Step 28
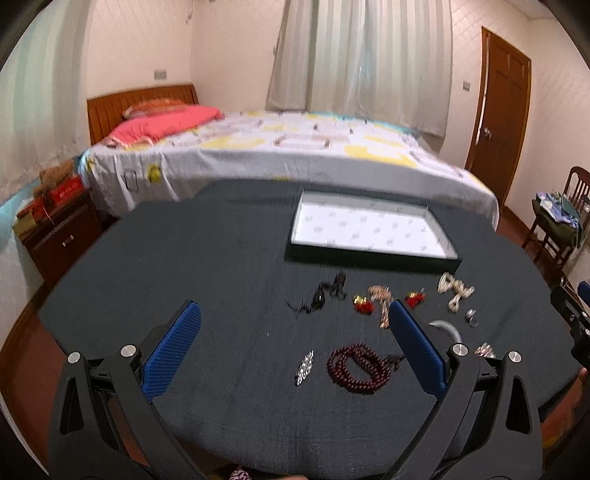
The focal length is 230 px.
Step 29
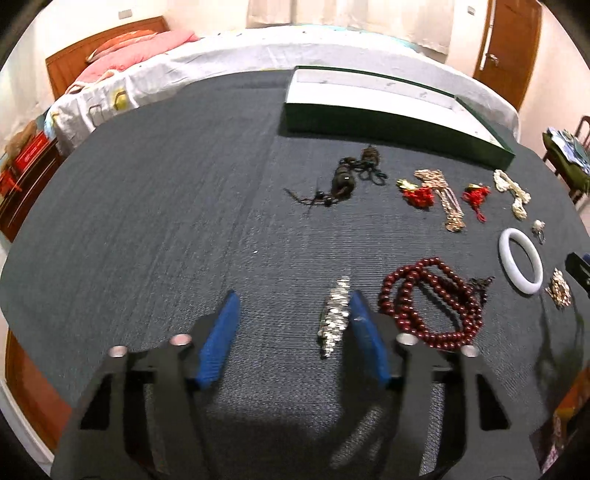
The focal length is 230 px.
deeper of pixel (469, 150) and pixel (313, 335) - Pixel (469, 150).
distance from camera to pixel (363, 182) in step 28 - 0.687m.
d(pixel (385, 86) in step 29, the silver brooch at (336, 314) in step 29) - 0.409m.
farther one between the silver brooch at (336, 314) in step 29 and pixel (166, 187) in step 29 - Pixel (166, 187) in step 29.
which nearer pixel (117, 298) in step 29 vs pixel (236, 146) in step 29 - Pixel (117, 298) in step 29.
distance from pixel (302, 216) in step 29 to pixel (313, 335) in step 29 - 0.081m.
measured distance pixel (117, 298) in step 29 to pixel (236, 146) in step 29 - 0.175m.
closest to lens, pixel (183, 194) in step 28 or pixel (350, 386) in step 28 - Pixel (350, 386) in step 28.
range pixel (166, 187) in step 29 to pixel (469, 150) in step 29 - 0.343m.
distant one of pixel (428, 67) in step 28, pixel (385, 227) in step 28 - Pixel (428, 67) in step 28.
